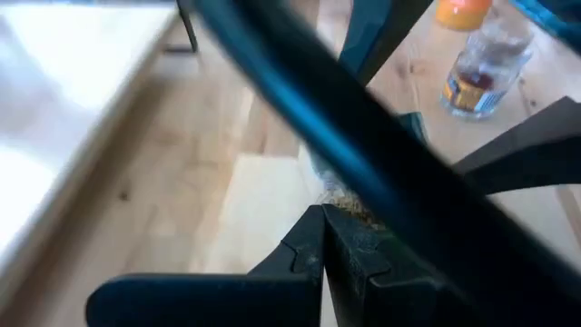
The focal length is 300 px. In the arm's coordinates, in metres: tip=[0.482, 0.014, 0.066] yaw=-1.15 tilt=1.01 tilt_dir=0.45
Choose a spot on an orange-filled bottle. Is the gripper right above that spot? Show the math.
Orange-filled bottle: pixel (460, 14)
Going straight down, the gripper lands at: (317, 275)
Error right in the picture ~ 0.149 m
Error up in the picture ~ 0.232 m
Picture right, in the arm's axes = (cos(yaw), sin(yaw)) = (cos(-1.15), sin(-1.15)) = (0.408, -0.913)
Picture up, in the arm's axes = (-sin(yaw), cos(yaw)) = (0.913, 0.408)
Move = error right * picture right + error up * picture up = 0.149 * (0.408, -0.913) + 0.232 * (0.913, 0.408) = (0.273, -0.041) m
Goal = tip + move = (0.482, 0.014) + (0.273, -0.041) = (0.755, -0.027) m
Length of the move = sqrt(0.273**2 + (-0.041)**2) = 0.276 m
Lined up (within 0.02 m)? 0.276 >= 0.02, so no
